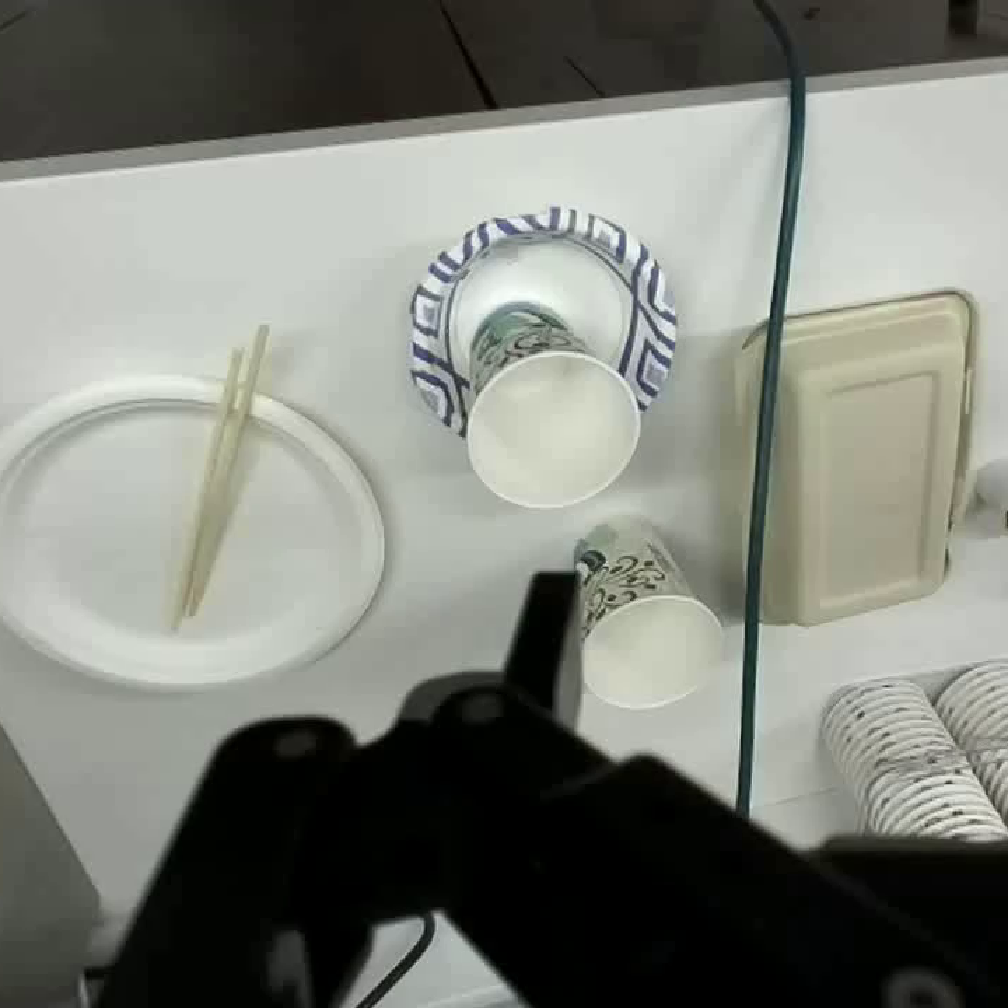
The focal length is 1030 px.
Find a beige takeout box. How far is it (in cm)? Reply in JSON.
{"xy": [872, 476], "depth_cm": 63.5}
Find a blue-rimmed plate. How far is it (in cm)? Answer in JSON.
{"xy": [431, 335], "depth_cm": 56.4}
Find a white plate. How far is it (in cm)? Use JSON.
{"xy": [35, 560], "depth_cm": 60.4}
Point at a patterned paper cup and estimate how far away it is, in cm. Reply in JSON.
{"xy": [650, 650], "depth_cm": 62.2}
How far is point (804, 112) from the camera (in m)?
0.557
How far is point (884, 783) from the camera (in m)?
0.765
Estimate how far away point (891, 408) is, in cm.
61.1
